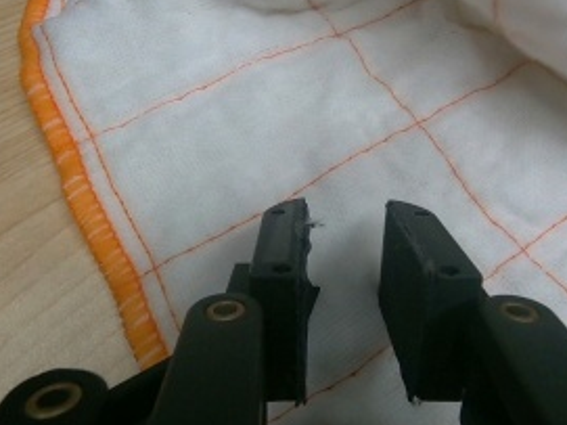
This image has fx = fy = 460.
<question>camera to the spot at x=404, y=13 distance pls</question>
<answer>Its depth is about 15.5 centimeters.</answer>
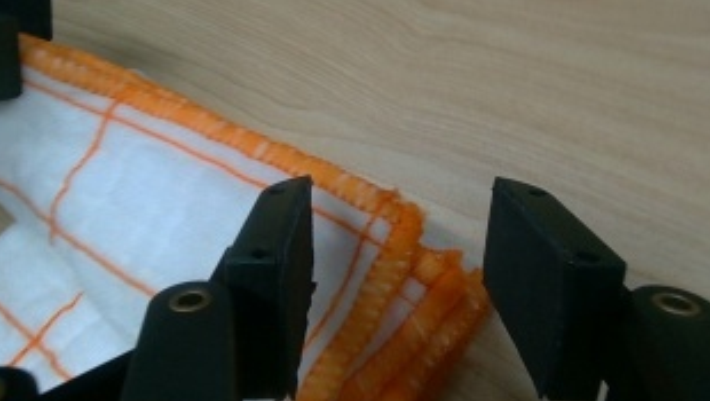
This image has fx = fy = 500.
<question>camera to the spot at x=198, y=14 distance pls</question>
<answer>Its depth is about 22.5 centimeters.</answer>
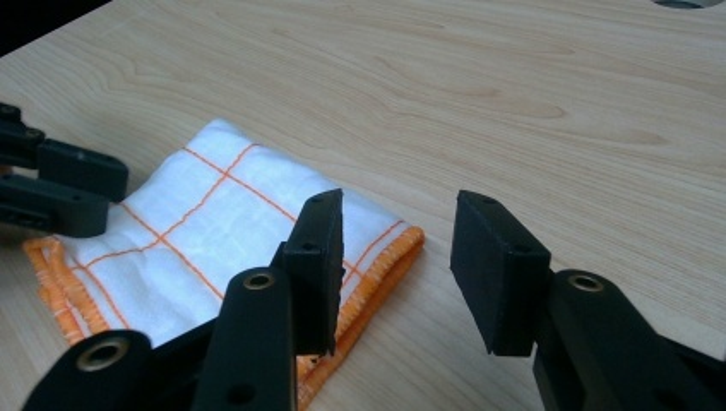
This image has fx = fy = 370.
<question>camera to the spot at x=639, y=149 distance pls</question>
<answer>Its depth is about 19.2 centimeters.</answer>
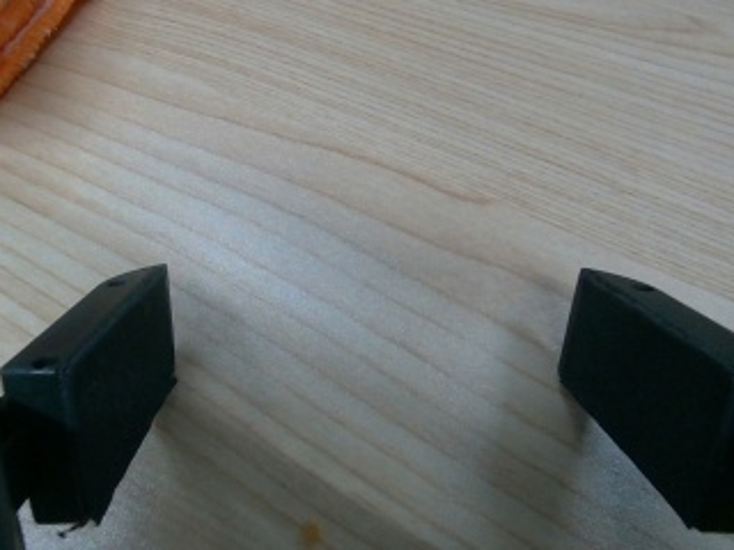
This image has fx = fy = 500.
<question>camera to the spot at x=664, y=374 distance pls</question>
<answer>Its depth is about 7.4 centimeters.</answer>
